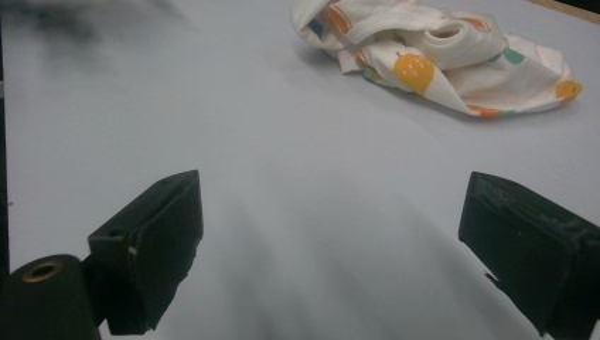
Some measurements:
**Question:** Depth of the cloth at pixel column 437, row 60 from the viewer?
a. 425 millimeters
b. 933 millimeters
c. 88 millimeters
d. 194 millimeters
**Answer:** d. 194 millimeters

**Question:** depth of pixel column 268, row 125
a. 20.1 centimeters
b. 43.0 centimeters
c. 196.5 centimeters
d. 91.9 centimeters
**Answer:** a. 20.1 centimeters

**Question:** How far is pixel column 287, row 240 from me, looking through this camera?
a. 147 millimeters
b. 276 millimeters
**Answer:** a. 147 millimeters

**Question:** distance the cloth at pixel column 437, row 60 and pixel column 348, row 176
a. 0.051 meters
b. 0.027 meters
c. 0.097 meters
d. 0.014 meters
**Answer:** c. 0.097 meters

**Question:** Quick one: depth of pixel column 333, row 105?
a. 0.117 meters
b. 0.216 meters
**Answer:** b. 0.216 meters

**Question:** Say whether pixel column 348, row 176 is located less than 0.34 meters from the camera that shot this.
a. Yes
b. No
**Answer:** a. Yes

